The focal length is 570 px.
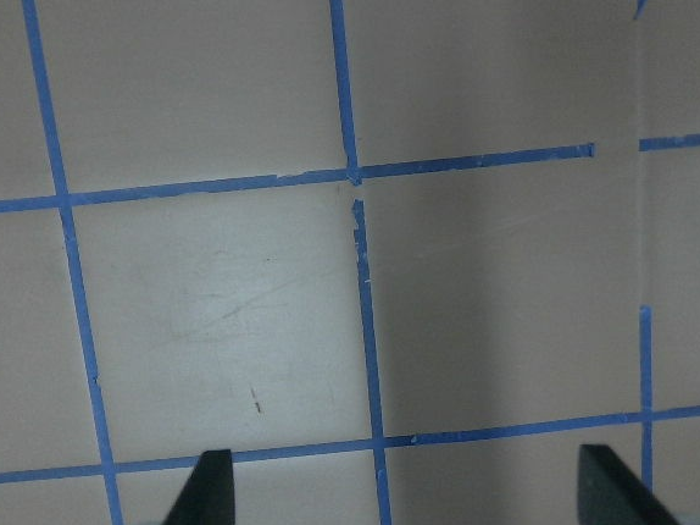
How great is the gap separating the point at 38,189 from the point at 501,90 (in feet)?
1.256

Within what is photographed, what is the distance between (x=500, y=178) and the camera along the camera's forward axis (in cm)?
46.3

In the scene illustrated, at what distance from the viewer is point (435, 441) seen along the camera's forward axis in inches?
19.76

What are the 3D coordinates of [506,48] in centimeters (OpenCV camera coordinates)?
(12.4, -17.0, 44.6)

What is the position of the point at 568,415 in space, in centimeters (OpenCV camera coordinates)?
(19.3, 13.5, 49.8)

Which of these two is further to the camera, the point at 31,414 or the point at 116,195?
the point at 31,414

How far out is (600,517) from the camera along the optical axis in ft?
0.430

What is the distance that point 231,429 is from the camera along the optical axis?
19.62 inches

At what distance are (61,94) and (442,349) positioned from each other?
37.3 centimetres

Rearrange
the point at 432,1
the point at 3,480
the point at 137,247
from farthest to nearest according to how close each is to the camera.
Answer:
the point at 3,480
the point at 137,247
the point at 432,1

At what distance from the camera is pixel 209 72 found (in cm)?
44.7

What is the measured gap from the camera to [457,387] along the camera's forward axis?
49.3 cm

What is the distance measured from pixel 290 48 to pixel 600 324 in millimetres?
346

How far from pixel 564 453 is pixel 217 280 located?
0.341 meters

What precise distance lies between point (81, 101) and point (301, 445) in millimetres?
339

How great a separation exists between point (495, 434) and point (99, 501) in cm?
35.8

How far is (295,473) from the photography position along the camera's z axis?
0.506 metres

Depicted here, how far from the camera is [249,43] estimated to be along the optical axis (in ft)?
1.455

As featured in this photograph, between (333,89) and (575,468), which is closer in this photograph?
(333,89)

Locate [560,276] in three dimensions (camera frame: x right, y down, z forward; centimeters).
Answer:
(17.8, 1.2, 47.7)

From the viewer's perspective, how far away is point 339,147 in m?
0.458

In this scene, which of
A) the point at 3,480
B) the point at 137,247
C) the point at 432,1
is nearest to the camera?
the point at 432,1

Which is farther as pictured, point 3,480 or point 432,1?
point 3,480
